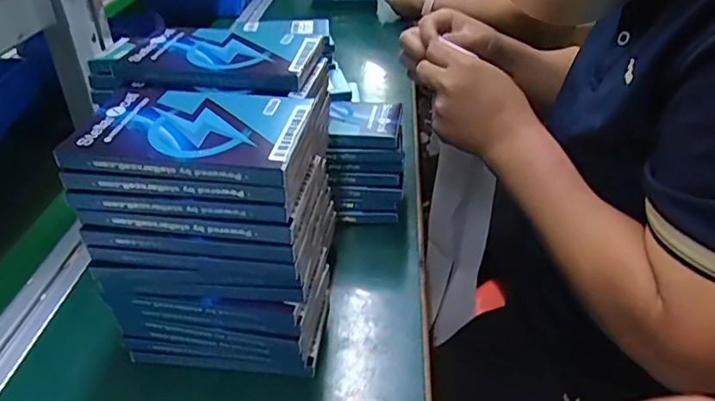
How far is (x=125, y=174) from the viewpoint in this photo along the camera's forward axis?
30.9 cm

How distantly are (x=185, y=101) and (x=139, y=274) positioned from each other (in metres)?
0.113

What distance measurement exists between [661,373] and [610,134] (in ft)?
0.605

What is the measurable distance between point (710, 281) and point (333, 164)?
1.003 ft

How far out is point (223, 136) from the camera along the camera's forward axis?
1.036 feet

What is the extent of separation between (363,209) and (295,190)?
21.7 cm

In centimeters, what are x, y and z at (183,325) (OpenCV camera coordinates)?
(-11.7, 8.4, 37.1)

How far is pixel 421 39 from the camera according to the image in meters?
0.576

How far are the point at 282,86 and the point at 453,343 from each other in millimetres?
460

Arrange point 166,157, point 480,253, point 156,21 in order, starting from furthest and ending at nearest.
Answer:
1. point 156,21
2. point 480,253
3. point 166,157

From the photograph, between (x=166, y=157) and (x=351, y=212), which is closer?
(x=166, y=157)

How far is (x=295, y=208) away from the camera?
1.056ft

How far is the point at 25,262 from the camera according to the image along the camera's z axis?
22.54 inches

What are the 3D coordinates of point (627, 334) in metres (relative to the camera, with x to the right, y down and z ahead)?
(0.201, 0.100, 0.410)

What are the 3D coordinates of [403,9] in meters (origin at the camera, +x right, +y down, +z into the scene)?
(0.088, -0.367, 1.053)

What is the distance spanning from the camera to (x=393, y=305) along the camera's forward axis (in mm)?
456

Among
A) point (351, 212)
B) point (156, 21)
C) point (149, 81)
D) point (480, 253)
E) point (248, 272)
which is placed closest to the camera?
point (248, 272)

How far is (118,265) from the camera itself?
1.132 feet

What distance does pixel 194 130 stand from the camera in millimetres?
320

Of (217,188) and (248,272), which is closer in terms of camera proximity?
(217,188)

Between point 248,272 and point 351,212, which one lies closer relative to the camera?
point 248,272

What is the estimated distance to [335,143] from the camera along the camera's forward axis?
49.4cm

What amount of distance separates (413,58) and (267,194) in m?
0.344
